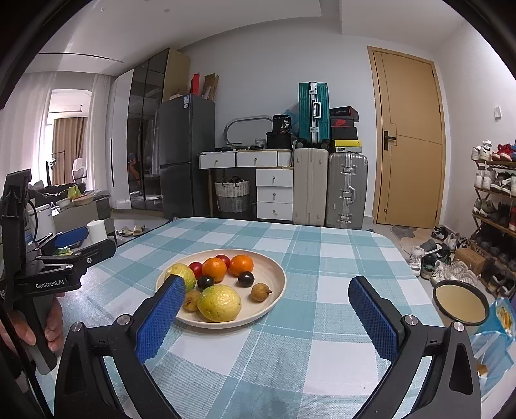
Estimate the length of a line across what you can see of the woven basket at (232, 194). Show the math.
Real size ≈ 37.0 cm
Edge pixels: (216, 194), (249, 194)
Apparent size = 249 - 216 = 33 px
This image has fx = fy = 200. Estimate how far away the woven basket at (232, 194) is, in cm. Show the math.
Distance from the camera = focal length × real size / apparent size = 200 × 37.0 / 33 = 224.2 cm
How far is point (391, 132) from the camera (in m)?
1.837
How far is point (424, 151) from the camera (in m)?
1.762
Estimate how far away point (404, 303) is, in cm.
24.7
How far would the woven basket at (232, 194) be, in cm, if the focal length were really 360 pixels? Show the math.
Distance from the camera = focal length × real size / apparent size = 360 × 37.0 / 33 = 403.6 cm
